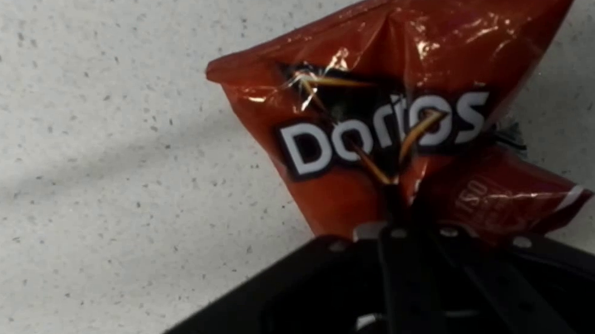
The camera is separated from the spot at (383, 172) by 14.3 cm.
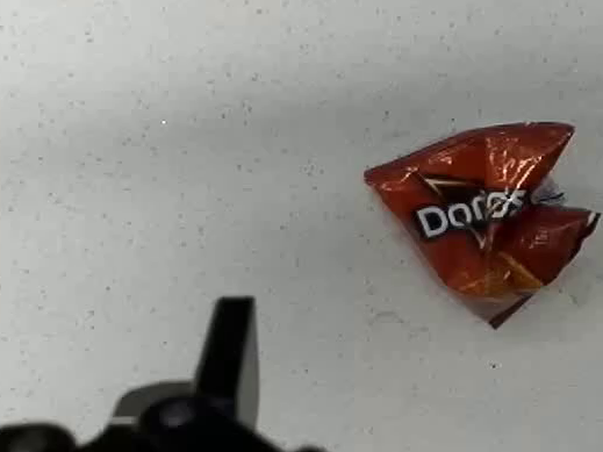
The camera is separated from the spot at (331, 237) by 56.1 cm.
